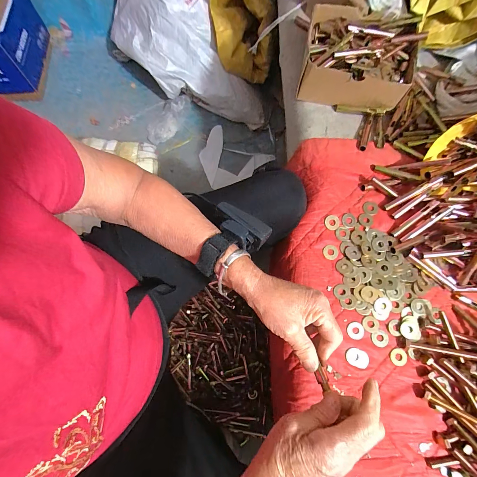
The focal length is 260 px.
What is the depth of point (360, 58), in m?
0.442
